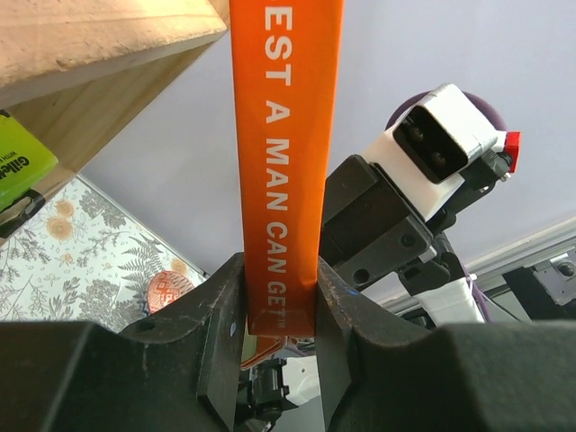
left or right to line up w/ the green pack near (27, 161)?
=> Left.
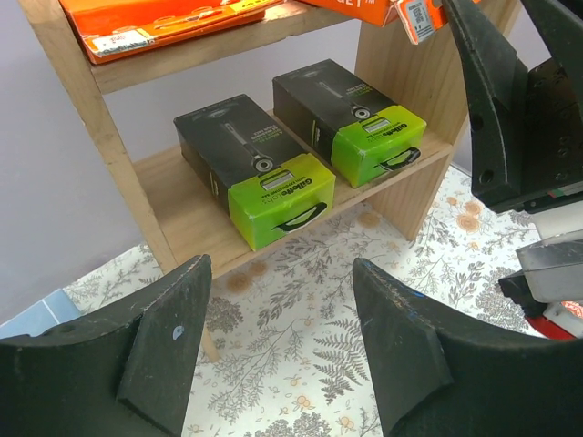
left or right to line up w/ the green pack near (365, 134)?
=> Right.
